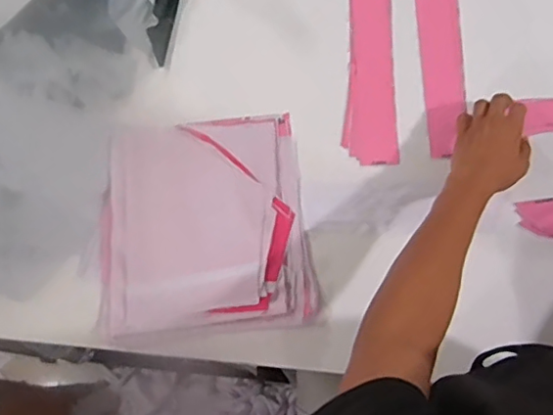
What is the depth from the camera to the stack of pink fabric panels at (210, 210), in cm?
69.4
